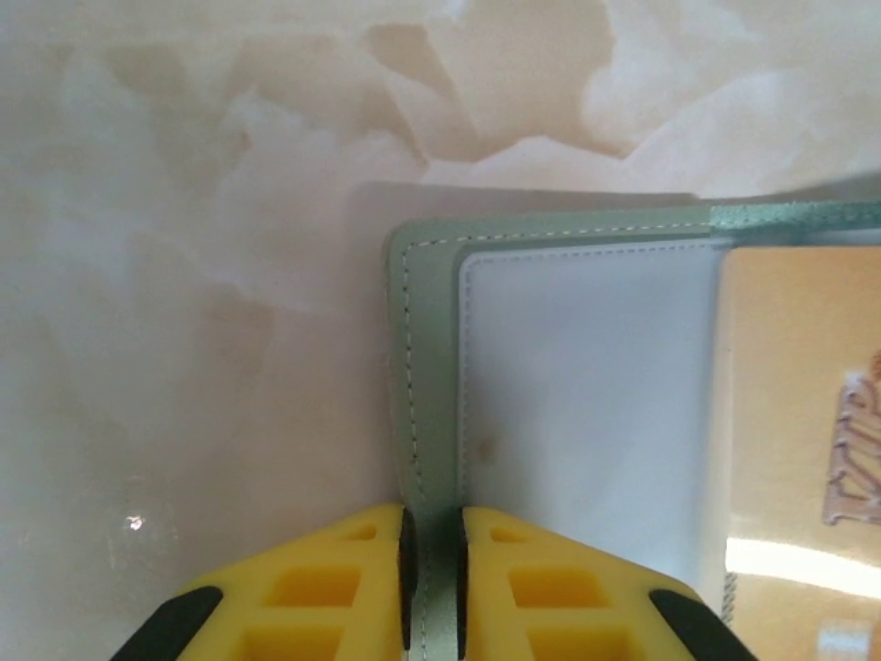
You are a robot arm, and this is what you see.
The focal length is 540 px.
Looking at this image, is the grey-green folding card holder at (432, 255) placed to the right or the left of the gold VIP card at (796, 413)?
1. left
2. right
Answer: 1.
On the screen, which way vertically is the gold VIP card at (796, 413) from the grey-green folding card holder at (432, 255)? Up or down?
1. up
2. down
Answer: 2.
